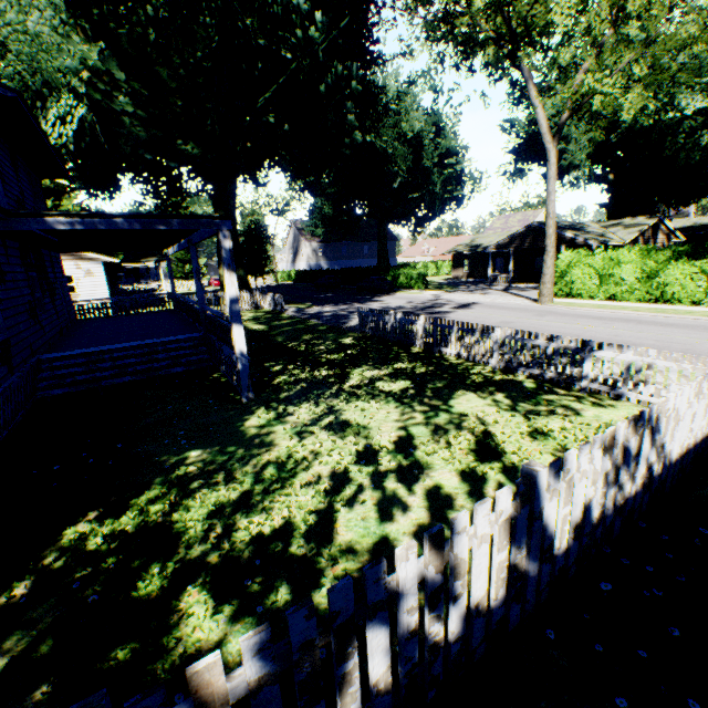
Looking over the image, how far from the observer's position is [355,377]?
417 inches

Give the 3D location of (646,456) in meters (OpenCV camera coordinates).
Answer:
(3.47, 1.21, 4.20)

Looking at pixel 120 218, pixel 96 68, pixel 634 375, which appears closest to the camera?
pixel 120 218

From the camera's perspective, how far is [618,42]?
1892cm

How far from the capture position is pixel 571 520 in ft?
11.5

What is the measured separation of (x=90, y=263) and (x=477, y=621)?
36.1 meters

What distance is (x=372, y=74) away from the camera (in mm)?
25703

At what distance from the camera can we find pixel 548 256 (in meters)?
21.6

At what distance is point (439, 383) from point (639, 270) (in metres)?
18.5

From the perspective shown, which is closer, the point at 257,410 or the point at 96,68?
the point at 257,410

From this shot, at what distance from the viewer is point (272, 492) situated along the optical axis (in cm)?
542

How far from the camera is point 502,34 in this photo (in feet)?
69.0

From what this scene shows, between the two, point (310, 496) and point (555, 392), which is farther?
point (555, 392)

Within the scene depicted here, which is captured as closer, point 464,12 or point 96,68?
point 96,68

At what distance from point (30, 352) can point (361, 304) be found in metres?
20.3

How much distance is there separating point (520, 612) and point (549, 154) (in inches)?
956

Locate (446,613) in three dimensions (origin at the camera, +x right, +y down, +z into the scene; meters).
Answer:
(0.91, 2.55, 3.48)

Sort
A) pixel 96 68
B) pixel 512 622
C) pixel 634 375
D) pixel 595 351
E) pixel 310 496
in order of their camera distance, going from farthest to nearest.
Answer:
pixel 96 68
pixel 595 351
pixel 634 375
pixel 310 496
pixel 512 622

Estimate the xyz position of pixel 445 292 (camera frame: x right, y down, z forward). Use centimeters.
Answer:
(844, -568, 3275)

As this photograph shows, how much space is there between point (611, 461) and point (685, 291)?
2189 centimetres

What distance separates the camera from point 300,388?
9930 mm

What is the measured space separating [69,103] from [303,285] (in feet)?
115

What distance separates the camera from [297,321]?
21516 millimetres
